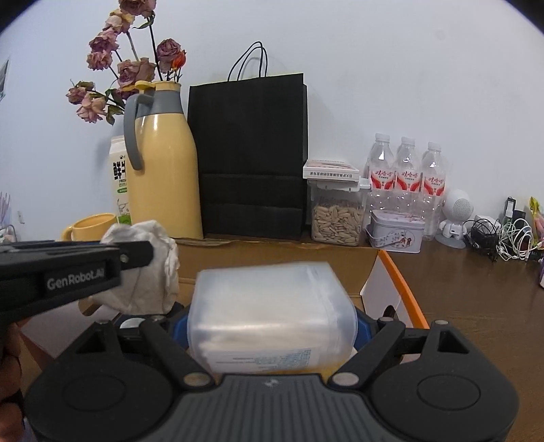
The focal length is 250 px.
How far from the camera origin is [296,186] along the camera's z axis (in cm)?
46.4

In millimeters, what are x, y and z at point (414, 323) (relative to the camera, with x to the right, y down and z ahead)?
(107, 59, 163)

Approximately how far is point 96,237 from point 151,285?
295 mm

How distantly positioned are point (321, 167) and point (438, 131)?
33.2cm

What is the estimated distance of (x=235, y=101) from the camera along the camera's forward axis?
1.446 ft

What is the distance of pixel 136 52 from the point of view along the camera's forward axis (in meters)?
0.506

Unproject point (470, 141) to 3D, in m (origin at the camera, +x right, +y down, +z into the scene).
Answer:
(0.481, -0.253, 0.436)

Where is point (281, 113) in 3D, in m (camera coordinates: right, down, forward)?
(0.017, -0.244, 0.423)

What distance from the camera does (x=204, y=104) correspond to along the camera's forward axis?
1.500 ft

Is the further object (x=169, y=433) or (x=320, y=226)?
(x=320, y=226)

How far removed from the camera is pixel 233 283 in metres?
0.126

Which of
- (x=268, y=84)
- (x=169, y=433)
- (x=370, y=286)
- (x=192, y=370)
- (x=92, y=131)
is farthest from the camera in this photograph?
(x=92, y=131)

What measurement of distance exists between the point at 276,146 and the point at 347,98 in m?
0.215

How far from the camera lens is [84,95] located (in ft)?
1.407

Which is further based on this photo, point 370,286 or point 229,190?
point 229,190

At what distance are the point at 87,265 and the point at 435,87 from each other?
67.9 centimetres

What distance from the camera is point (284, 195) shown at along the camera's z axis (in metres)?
0.478

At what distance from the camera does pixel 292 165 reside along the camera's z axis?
455 millimetres

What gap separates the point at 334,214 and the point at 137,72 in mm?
480

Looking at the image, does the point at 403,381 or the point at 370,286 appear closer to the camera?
the point at 403,381

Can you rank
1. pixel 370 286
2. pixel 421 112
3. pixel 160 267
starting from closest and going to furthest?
pixel 160 267 < pixel 370 286 < pixel 421 112

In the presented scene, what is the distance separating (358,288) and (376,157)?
0.325m

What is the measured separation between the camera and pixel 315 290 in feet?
0.394
